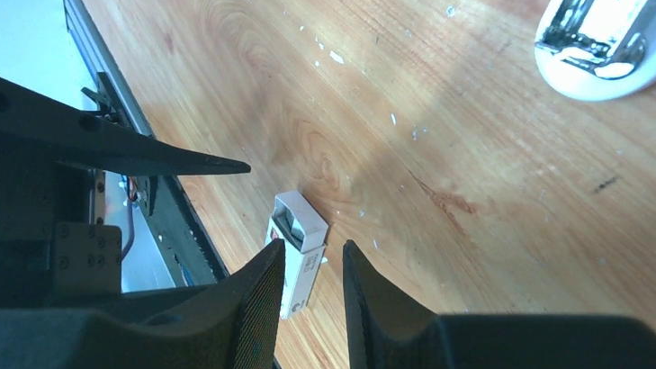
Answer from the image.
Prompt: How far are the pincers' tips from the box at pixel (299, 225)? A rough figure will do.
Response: 4 cm, roughly.

